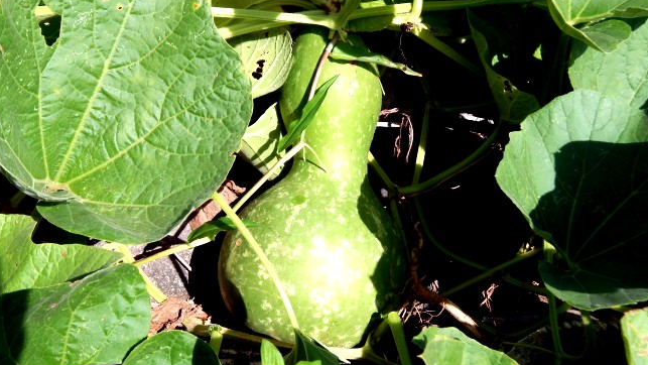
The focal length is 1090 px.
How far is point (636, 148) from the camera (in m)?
0.803
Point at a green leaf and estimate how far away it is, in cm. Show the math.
Pixel: (602, 195)
Edge pixels: (573, 92), (630, 301)
Size in the image = sqrt((630 - 573)**2 + (301 - 92)**2) = 217 px
True size ~ 16.1 cm
Distance = focal length * true size / size in the image = 1090 * 16.1 / 217 = 80.9 cm
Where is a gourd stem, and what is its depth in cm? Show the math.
Pixel: (235, 208)
Edge pixels: (134, 264), (305, 145)
Size in the image = sqrt((305 - 134)**2 + (264 - 145)**2) = 208 px
True size ~ 17.7 cm
Distance = focal length * true size / size in the image = 1090 * 17.7 / 208 = 92.8 cm
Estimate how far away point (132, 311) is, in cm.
75.2
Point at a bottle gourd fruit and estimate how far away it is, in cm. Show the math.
Pixel: (318, 218)
Edge pixels: (306, 333), (349, 39)
Size in the image = sqrt((349 - 306)**2 + (333 - 39)**2) = 297 px
True size ~ 24.9 cm
Distance = focal length * true size / size in the image = 1090 * 24.9 / 297 = 91.4 cm
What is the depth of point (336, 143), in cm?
93.5
